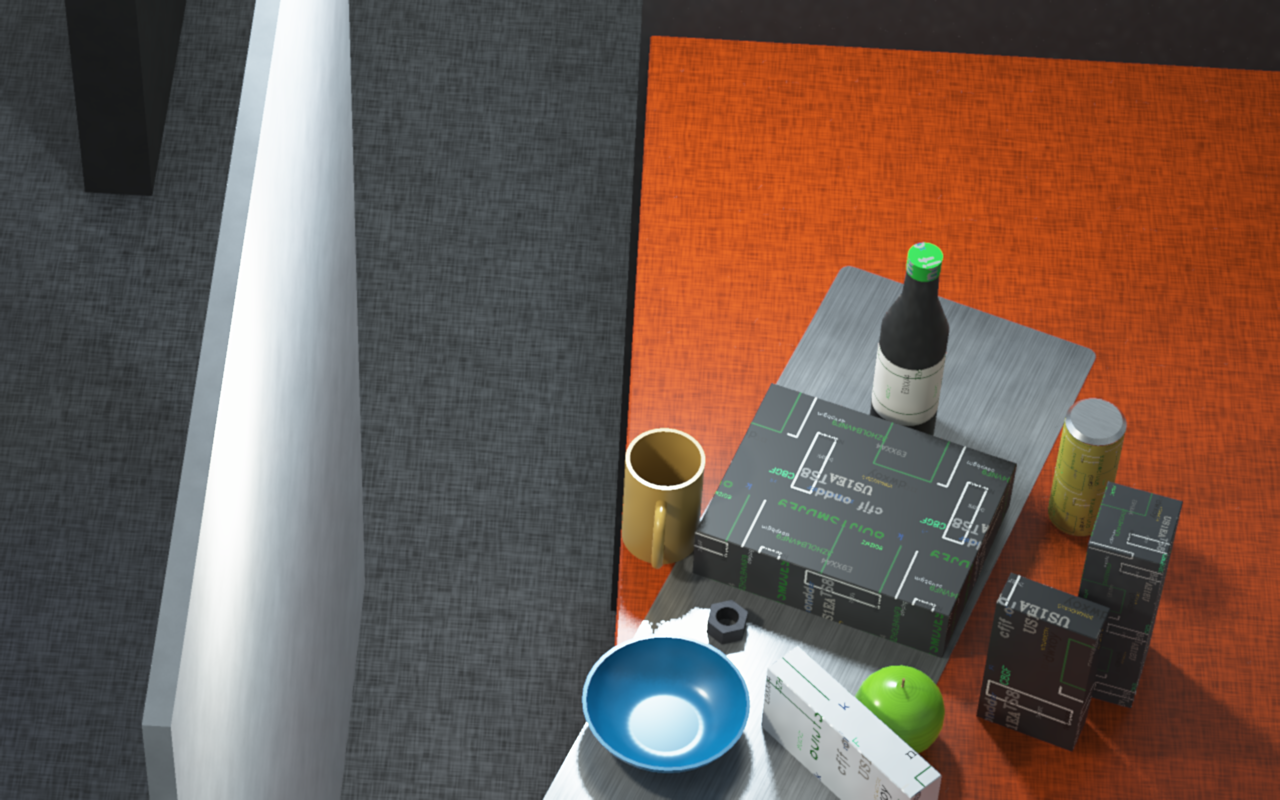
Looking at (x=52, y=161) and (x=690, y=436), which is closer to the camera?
(x=690, y=436)

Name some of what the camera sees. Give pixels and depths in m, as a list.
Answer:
- box (1042, 661): 3.129 m

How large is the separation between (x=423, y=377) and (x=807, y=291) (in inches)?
48.40

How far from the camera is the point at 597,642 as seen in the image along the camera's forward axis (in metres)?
4.43

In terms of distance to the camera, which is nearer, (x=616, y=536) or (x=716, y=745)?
(x=716, y=745)

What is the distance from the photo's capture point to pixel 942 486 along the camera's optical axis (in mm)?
3304

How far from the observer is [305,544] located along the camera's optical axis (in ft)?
11.86

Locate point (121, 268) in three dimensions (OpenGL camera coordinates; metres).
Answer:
(-0.655, 0.166, -4.782)

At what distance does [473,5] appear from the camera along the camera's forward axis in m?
5.12

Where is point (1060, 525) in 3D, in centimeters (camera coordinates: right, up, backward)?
(37.2, -11.1, -334.5)

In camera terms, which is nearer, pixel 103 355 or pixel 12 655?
pixel 12 655

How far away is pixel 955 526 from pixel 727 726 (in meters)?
0.28

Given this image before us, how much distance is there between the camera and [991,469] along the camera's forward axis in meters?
3.32

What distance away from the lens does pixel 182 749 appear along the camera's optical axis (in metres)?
2.69

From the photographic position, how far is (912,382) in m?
3.33

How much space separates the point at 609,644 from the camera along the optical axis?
4425 millimetres

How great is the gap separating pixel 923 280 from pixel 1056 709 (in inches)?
15.20

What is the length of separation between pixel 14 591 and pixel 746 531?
4.738ft
